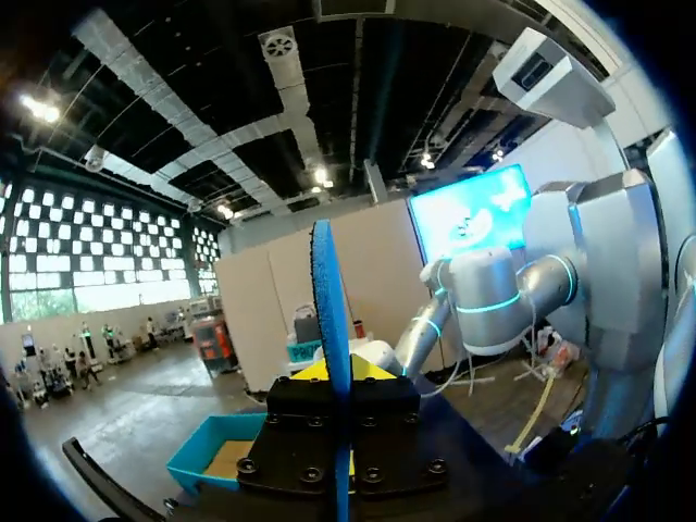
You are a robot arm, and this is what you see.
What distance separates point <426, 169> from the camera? 734.3 cm.
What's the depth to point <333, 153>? 612.7 cm.
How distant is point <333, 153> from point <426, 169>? 347.7 cm.
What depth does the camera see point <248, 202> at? 738.3 cm.
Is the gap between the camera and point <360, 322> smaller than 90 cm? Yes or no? No.
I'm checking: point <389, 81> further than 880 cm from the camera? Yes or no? No.
